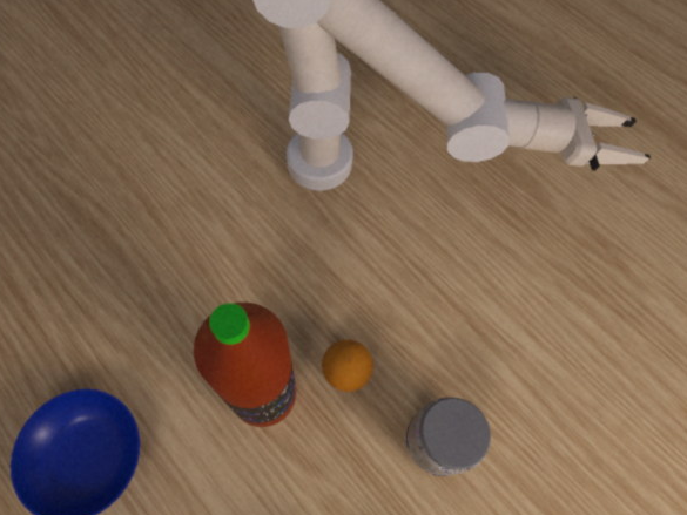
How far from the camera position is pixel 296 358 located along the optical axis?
0.73m

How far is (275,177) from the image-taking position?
2.782 feet

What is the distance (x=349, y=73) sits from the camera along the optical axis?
0.72 m

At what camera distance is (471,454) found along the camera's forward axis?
0.60 metres

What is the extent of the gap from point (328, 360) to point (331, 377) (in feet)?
0.07

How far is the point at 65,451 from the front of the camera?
663 millimetres

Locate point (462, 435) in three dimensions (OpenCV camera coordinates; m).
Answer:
(0.131, 0.199, 0.608)

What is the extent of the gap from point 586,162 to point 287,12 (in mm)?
445

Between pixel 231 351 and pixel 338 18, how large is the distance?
1.174ft

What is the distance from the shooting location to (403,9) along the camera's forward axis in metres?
1.01

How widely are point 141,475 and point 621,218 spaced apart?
2.529 ft

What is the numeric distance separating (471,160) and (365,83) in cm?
28.5

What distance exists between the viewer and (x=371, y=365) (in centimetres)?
68.7

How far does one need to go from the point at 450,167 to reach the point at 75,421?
65.1 centimetres

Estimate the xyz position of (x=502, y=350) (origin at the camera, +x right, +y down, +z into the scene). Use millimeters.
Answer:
(216, 127, 750)

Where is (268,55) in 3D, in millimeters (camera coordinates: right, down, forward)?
(-132, -353, 951)

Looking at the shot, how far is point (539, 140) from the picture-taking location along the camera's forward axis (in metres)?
0.73

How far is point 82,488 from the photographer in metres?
0.65
